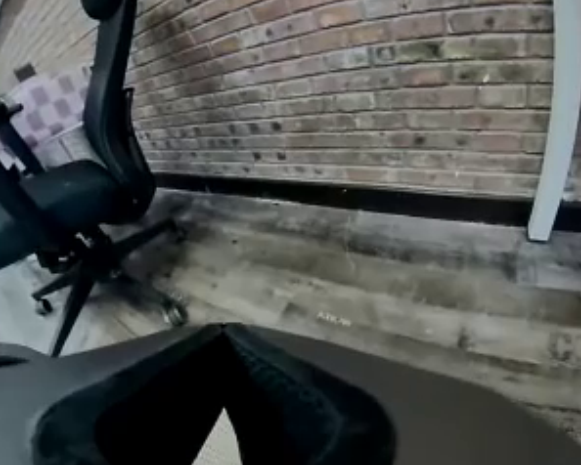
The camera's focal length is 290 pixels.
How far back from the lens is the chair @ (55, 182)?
711 mm
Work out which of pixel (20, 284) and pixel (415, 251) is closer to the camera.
pixel (415, 251)
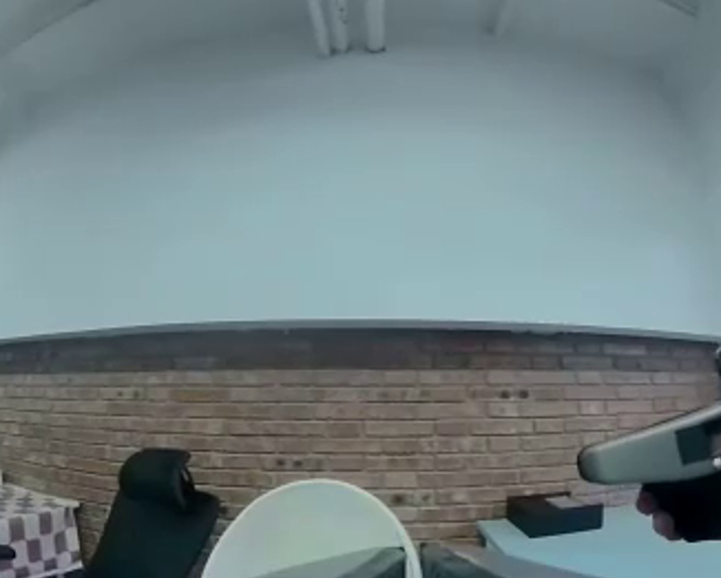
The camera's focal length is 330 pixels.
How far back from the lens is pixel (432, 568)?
78 mm
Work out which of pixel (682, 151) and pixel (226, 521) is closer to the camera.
pixel (226, 521)
